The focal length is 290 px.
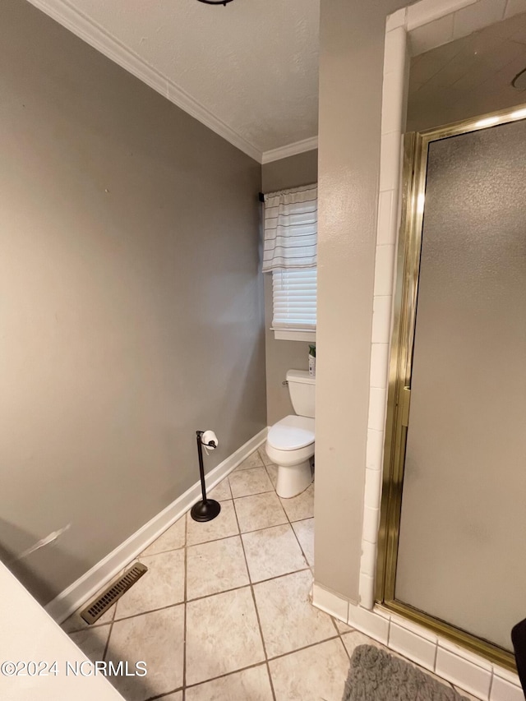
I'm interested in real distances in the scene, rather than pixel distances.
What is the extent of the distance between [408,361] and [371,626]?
1119 millimetres

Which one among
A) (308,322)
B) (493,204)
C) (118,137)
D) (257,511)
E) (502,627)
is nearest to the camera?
(493,204)

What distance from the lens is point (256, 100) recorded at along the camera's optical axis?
1696mm

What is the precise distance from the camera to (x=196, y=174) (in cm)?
181

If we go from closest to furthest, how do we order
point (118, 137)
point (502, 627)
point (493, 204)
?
point (493, 204), point (502, 627), point (118, 137)

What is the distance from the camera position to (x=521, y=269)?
86 centimetres

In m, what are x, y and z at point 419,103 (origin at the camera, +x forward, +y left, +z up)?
(1.11, -0.59, 0.93)

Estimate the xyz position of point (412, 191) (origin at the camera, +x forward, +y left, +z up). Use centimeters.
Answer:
(95, -48, 51)

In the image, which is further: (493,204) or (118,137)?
(118,137)

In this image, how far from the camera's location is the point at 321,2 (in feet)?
3.04

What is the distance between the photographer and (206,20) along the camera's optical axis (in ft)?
3.92

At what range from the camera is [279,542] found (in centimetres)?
168

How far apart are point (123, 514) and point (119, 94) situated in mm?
2065

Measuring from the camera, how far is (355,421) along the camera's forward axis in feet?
3.58

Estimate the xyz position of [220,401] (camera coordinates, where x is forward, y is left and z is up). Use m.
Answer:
(2.18, 0.31, -0.38)

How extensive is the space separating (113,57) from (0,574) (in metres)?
1.97

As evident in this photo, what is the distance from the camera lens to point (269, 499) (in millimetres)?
2027

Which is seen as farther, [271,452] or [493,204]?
[271,452]

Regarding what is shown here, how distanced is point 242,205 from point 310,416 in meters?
1.71

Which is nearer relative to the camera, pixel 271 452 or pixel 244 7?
pixel 244 7

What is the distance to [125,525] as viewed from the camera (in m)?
1.58

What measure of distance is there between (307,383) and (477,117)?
68.0 inches

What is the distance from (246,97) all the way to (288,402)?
2134 millimetres
